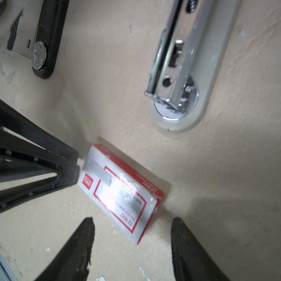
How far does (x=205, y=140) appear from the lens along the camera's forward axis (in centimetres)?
10.3

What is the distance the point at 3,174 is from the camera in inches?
4.75

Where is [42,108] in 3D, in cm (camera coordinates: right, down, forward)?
(-11.8, -3.6, 18.3)

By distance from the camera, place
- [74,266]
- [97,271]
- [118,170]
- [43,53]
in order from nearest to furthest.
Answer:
[74,266]
[118,170]
[97,271]
[43,53]

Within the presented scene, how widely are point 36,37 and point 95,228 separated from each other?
19.6 centimetres

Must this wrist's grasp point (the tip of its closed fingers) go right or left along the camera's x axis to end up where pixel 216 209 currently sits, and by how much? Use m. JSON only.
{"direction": "right", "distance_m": 0.053}

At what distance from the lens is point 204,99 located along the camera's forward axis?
0.097 meters

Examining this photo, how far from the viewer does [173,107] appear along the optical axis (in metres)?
0.090

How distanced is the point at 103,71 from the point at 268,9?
0.378 ft

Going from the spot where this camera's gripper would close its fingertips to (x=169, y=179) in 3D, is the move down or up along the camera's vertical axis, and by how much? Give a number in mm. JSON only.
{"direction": "up", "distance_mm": 24}

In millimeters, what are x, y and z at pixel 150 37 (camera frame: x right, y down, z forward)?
(7, -73, 119)

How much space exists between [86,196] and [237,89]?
5.74 inches

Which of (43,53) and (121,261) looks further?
(43,53)

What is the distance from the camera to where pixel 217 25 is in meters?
0.098

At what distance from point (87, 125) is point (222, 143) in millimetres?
114

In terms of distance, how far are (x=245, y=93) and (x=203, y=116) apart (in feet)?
0.081

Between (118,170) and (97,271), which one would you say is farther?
(97,271)

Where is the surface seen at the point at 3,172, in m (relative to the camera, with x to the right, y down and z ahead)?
(-0.110, 0.024, 0.121)

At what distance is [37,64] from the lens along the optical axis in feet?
0.559

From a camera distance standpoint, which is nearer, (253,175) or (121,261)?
(253,175)

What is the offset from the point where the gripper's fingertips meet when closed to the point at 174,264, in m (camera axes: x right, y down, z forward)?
(0.025, 0.017, -0.003)

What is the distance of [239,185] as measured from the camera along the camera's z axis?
0.311 ft

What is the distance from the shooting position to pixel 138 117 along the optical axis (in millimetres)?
124

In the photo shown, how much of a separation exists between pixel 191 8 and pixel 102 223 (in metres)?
0.158

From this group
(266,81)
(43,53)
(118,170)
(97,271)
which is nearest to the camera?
(266,81)

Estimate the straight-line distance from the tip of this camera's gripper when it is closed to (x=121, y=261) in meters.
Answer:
0.060

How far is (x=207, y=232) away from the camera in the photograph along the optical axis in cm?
10.2
